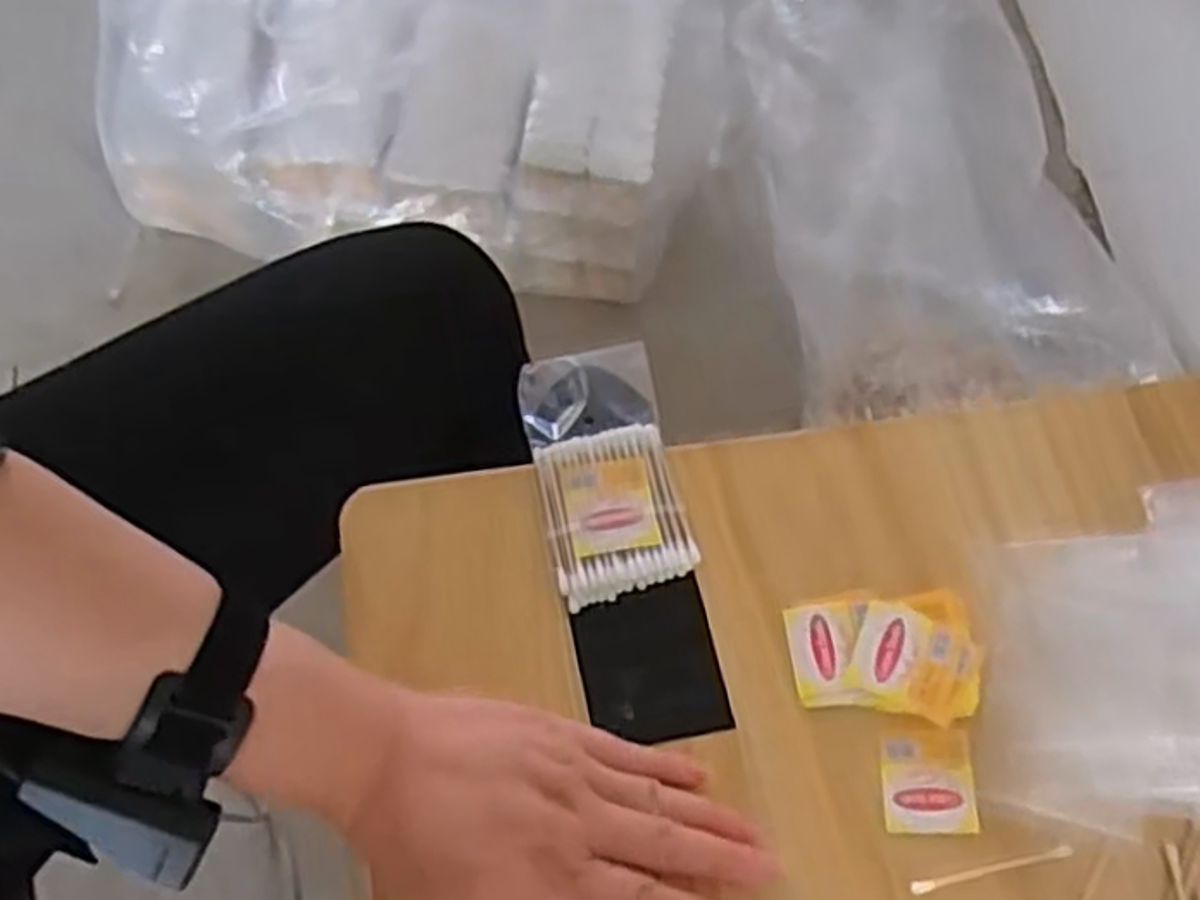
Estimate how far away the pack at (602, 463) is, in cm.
51.4
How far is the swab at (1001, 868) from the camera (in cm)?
45.3
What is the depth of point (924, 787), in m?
0.465
